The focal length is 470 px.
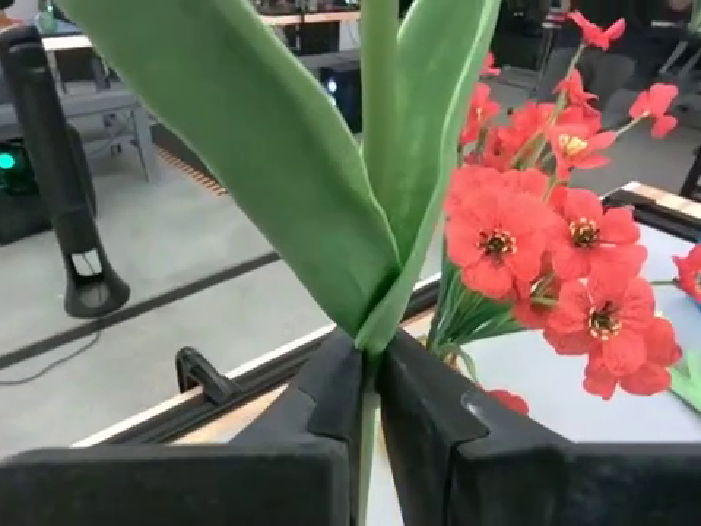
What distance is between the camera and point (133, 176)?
9.707 ft

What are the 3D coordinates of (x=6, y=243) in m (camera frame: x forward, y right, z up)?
(2.240, -1.706, 0.098)

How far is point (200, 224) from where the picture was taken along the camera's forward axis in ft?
8.077

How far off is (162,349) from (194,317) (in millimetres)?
197

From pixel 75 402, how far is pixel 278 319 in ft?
2.456

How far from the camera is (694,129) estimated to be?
3924mm

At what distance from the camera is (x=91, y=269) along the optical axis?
1.833 meters

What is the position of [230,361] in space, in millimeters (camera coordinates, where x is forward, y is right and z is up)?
(1646, -427, -348)

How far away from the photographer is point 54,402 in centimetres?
145.8

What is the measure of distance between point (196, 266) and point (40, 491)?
7.229ft

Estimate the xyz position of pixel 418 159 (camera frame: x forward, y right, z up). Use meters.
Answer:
(0.097, 0.014, 0.021)

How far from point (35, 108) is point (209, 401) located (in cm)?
146.7

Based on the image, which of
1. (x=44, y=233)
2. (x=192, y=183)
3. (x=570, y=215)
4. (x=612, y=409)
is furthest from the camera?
(x=192, y=183)

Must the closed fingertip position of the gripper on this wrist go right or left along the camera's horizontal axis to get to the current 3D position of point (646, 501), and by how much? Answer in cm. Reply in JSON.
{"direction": "right", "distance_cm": 1.8}

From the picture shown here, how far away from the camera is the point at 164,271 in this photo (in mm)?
2097

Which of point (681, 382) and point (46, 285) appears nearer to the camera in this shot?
point (681, 382)

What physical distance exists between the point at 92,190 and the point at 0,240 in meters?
0.578

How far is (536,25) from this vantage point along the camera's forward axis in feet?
15.251

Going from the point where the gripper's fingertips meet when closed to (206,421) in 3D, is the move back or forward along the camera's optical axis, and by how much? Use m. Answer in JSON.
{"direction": "forward", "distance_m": 0.302}

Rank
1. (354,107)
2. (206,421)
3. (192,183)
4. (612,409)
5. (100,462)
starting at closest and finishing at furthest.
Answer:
(100,462)
(206,421)
(612,409)
(192,183)
(354,107)

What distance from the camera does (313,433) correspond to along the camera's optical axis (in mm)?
60

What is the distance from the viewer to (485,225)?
0.585 ft

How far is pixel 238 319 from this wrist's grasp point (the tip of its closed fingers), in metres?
1.796

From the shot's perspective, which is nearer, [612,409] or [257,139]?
[257,139]

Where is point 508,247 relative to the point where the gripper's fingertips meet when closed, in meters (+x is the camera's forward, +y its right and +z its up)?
(0.063, 0.052, 0.026)

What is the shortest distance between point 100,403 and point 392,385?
1660 millimetres

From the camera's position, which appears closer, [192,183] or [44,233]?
[44,233]
